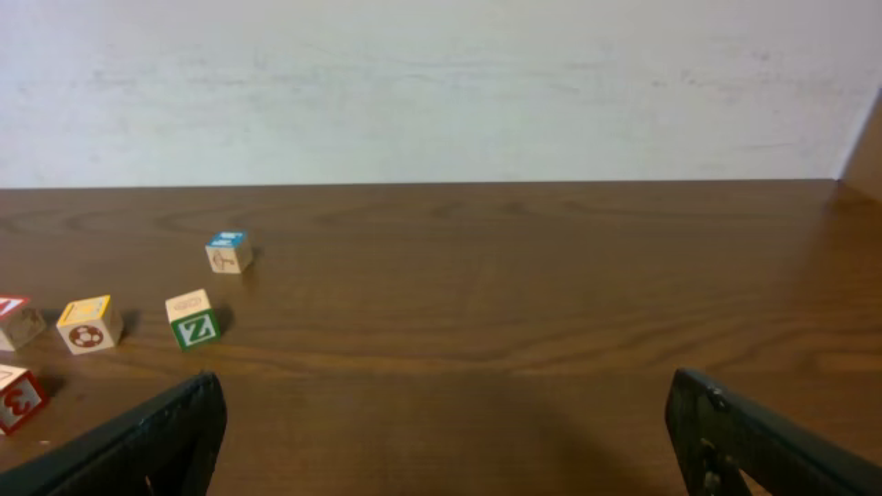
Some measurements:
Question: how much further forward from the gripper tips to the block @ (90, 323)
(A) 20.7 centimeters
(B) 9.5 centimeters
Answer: A

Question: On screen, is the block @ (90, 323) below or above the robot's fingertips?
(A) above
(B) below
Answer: A

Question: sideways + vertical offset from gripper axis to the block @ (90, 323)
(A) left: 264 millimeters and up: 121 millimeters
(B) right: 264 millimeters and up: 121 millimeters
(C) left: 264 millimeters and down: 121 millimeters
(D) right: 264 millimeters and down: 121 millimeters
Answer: C

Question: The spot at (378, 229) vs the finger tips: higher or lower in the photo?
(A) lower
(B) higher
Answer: B

